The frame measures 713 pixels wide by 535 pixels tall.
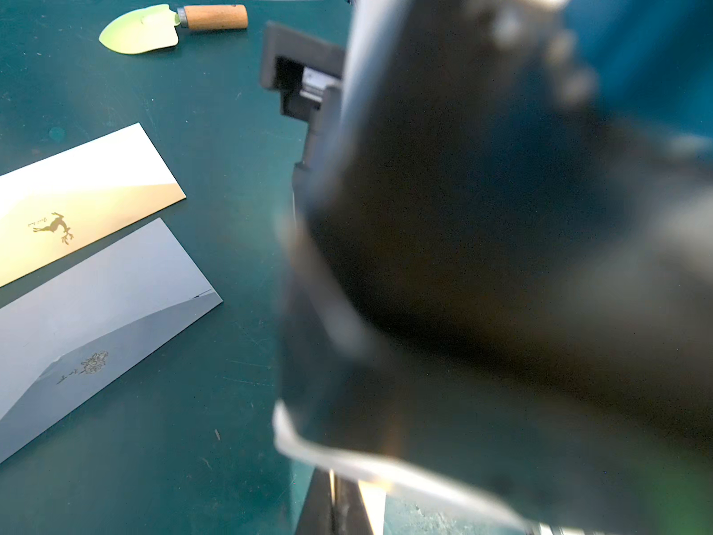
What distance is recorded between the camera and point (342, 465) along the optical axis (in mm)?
60

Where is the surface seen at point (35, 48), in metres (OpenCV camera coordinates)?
(-0.375, -0.240, 0.333)

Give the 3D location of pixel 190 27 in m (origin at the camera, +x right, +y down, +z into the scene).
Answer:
(-0.210, -0.282, 0.377)

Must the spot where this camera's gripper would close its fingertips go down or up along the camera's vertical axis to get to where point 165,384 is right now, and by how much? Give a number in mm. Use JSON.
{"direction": "down", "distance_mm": 36}

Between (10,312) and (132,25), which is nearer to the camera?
(10,312)

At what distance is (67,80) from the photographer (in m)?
0.325

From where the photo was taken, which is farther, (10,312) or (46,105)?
(46,105)

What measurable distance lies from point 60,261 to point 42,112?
176mm

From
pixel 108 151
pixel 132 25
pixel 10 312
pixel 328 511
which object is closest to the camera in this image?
pixel 328 511

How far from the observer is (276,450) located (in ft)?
0.765

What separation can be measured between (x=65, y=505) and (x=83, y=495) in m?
0.012

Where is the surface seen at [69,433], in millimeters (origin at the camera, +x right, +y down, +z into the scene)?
(-222, 119, 207)

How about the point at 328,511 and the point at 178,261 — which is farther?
the point at 178,261

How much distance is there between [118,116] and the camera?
32.0cm

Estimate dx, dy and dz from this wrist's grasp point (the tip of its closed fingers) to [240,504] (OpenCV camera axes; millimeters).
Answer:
(-82, 115, 123)

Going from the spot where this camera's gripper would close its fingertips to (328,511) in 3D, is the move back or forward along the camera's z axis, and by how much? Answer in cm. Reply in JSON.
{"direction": "back", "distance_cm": 2.6}

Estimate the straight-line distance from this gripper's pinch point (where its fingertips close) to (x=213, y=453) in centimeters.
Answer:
18.8

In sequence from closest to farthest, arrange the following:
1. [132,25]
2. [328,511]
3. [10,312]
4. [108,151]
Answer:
1. [328,511]
2. [10,312]
3. [108,151]
4. [132,25]

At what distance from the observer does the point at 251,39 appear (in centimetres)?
40.2

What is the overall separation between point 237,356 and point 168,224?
0.143 m

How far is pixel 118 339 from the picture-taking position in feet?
0.780

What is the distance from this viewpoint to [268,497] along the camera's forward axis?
22.0 centimetres

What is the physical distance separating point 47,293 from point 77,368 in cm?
7.1

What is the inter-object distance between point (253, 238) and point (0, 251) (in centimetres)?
21.7

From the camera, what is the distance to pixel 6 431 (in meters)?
0.198

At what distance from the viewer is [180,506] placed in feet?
0.675

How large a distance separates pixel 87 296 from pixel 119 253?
1.72 inches
